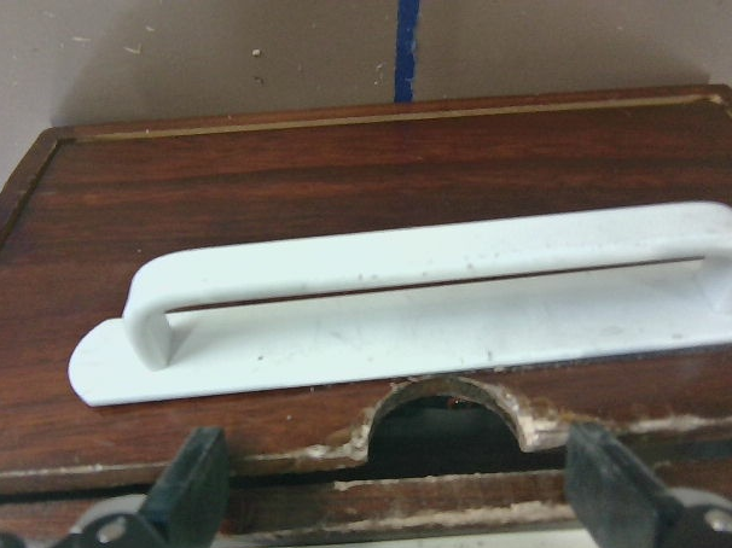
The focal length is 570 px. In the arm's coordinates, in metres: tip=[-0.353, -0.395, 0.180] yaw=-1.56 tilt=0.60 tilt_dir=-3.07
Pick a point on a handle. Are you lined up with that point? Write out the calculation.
Handle: pixel (626, 235)
Where the gripper would land if it went straight down: (395, 425)
Offset right in the image ≈ 0.060 m
Offset up in the image ≈ 0.045 m
Image right, in the arm's axes = (cos(yaw), sin(yaw)) = (cos(-1.56), sin(-1.56)) = (0.011, -1.000)
Image up, in the arm's axes = (-sin(yaw), cos(yaw)) = (1.000, 0.011)
Move = offset right × image right + offset up × image up = 0.060 × (0.011, -1.000) + 0.045 × (1.000, 0.011) = (0.046, -0.060) m
Target = tip + move = (-0.353, -0.395) + (0.046, -0.060) = (-0.307, -0.455) m
Length of the move = √(0.046² + (-0.060)²) = 0.076 m
Lined up (within 0.02 m)? 0.076 ≥ 0.02, so no
